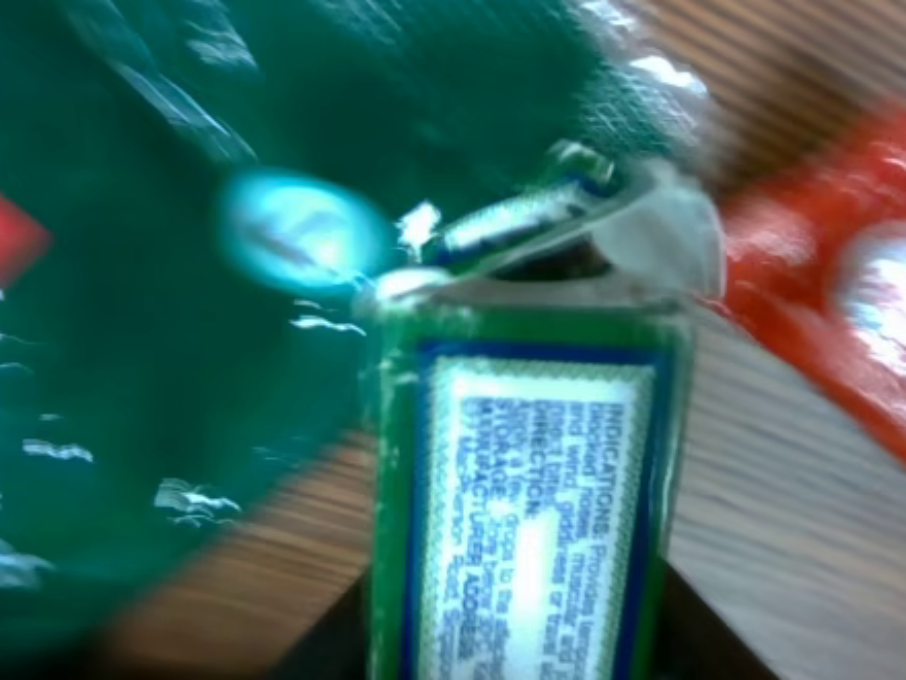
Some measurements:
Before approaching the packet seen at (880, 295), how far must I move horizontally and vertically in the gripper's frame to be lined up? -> Right: 51 mm, then up: 37 mm
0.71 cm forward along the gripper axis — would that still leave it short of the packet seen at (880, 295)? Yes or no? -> Yes
